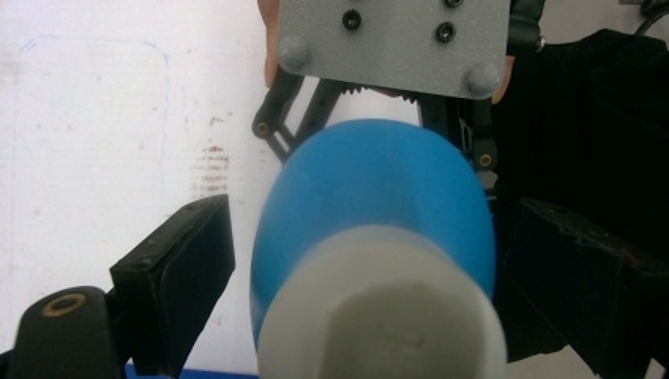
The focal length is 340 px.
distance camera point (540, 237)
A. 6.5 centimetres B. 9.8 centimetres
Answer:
B
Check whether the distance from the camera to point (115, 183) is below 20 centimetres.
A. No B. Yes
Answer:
A
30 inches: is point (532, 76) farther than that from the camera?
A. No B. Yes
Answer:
A
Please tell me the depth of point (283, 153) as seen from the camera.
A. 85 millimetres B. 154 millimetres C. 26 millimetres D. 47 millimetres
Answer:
B
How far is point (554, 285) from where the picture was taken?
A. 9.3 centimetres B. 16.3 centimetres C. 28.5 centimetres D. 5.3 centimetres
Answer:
A
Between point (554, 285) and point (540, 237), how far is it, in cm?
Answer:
1.3 centimetres
